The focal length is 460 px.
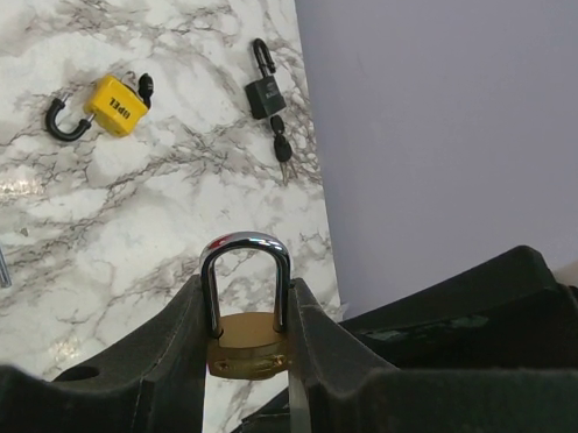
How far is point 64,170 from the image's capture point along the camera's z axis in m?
0.388

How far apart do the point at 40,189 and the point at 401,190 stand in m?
0.537

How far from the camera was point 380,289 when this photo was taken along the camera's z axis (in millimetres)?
785

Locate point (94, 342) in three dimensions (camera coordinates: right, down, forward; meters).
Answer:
(-0.174, 0.113, 0.397)

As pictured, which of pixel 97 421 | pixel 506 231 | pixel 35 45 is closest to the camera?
pixel 97 421

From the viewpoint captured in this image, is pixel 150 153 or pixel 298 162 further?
pixel 298 162

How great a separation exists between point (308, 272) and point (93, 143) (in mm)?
386

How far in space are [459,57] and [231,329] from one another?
641 mm

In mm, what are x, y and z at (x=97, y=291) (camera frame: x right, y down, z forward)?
(-174, 68, 403)

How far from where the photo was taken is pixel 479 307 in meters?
0.179

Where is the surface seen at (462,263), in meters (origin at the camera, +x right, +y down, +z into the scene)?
(0.264, 0.073, 0.707)

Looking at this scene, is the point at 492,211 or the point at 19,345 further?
the point at 492,211

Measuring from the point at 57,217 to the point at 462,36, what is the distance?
0.585 m

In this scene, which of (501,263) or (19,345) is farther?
(19,345)

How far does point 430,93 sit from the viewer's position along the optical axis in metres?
0.697

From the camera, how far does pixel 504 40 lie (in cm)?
63.5

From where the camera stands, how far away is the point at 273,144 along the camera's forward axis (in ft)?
2.150

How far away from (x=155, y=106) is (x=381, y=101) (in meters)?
0.392

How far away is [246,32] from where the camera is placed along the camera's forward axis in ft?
2.054

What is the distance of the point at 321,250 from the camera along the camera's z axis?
741mm

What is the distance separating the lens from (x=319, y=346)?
0.285 feet

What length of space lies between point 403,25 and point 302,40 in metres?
0.176

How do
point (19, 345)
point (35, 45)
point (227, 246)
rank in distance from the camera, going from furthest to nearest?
point (35, 45) > point (19, 345) > point (227, 246)
